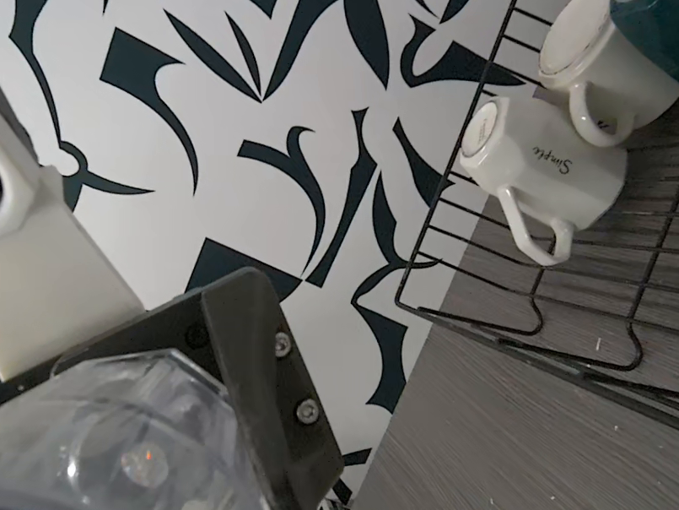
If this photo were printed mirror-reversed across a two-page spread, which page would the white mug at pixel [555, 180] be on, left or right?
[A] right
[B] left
[B]
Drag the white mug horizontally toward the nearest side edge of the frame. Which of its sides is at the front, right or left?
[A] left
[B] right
[B]
